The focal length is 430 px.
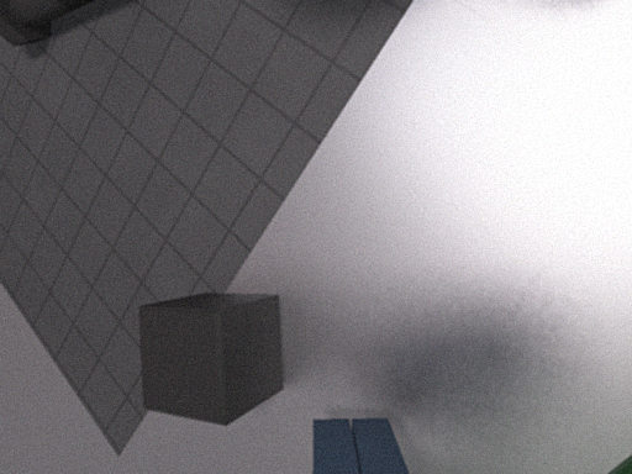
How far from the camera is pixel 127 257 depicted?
0.664 ft

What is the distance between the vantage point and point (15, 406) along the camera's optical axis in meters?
0.249

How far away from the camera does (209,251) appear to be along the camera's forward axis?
0.589ft

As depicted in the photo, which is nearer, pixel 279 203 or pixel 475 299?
pixel 475 299

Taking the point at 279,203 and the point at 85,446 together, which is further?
the point at 85,446

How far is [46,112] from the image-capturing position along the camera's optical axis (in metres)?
0.230

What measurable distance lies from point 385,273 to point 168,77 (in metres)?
0.129

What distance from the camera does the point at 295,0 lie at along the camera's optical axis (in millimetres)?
158

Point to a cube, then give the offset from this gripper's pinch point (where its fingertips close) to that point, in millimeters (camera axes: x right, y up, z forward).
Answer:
(210, 354), offset (-44, 26, 1)

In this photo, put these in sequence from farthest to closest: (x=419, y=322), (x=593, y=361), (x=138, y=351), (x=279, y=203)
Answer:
1. (x=138, y=351)
2. (x=279, y=203)
3. (x=419, y=322)
4. (x=593, y=361)

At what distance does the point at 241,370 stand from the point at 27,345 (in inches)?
6.84

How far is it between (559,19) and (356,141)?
6.8 cm

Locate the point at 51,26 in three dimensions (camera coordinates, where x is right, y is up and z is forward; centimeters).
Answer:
(-14.1, 11.2, 22.6)

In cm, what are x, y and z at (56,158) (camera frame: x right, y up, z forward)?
(-13.8, 4.2, 22.6)

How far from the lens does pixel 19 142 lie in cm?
24.2

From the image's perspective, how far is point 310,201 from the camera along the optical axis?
0.517 ft

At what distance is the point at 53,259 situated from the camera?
0.751ft

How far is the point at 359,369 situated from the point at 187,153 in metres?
0.115
